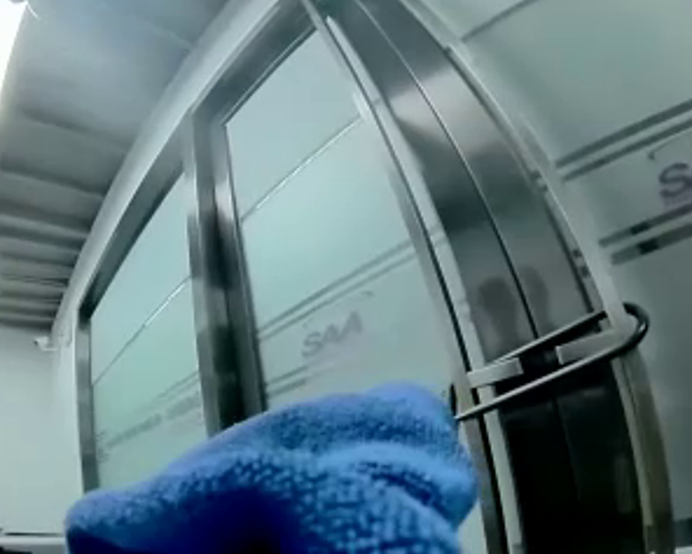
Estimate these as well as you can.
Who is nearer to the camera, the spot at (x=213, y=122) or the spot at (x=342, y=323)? the spot at (x=342, y=323)
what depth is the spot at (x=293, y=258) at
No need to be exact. around 1.00 meters
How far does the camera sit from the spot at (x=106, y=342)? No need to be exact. around 2.09 meters
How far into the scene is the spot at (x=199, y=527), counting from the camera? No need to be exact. around 0.06 meters
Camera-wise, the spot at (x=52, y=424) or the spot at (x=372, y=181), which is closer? the spot at (x=372, y=181)
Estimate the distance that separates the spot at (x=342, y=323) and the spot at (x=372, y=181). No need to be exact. around 0.35 meters
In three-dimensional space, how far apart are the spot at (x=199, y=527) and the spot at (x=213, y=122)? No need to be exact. around 1.75 meters
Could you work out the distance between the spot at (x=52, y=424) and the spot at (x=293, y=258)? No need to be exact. around 4.04 meters
